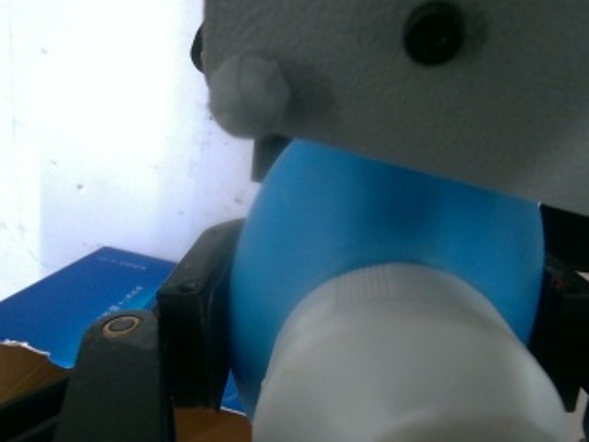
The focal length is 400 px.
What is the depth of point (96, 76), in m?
0.35
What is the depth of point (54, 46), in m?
0.34
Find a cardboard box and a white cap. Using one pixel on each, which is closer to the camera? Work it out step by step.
Cardboard box: at (30, 336), depth ≈ 25.4 cm
White cap: at (402, 365), depth ≈ 4.9 cm
Depths: 4.9 < 25.4
Answer: white cap
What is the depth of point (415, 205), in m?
0.07
